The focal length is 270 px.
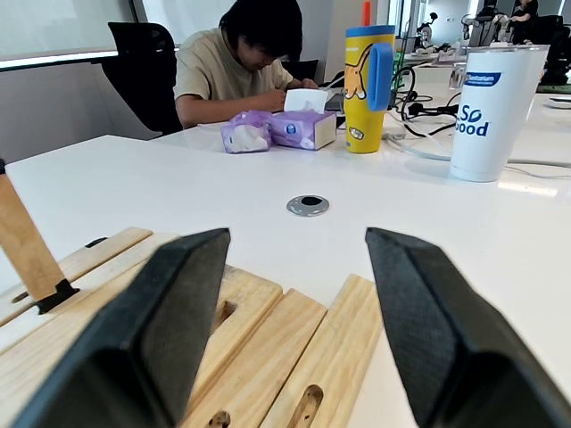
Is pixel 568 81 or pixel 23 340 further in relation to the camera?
pixel 568 81

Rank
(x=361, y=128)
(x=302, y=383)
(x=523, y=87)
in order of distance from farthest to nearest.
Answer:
(x=361, y=128) → (x=523, y=87) → (x=302, y=383)

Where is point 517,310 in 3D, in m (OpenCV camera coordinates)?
(0.172, 0.063, 0.203)

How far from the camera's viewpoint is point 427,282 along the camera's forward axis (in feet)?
0.209

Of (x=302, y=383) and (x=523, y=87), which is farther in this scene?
(x=523, y=87)

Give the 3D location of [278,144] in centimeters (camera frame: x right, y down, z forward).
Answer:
(-2.3, -18.9, 62.3)

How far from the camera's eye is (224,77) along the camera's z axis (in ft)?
3.262

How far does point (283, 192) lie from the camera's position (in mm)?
409

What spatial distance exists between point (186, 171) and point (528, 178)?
55.4cm

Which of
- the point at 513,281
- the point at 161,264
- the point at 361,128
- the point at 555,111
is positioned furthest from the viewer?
the point at 555,111

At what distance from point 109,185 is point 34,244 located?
0.328 m

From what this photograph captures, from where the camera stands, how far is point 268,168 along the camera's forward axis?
507 mm

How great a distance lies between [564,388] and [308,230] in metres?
0.232

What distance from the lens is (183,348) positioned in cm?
7.0

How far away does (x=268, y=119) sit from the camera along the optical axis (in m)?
0.621

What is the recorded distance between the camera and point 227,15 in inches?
35.12

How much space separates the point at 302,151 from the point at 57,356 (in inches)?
20.11

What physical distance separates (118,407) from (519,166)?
558 mm

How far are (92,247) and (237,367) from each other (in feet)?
0.742

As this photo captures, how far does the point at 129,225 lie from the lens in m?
0.355

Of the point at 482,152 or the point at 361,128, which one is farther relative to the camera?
the point at 361,128

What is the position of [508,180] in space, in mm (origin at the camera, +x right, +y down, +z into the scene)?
(312, -66, 386)

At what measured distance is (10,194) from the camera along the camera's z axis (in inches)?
6.97
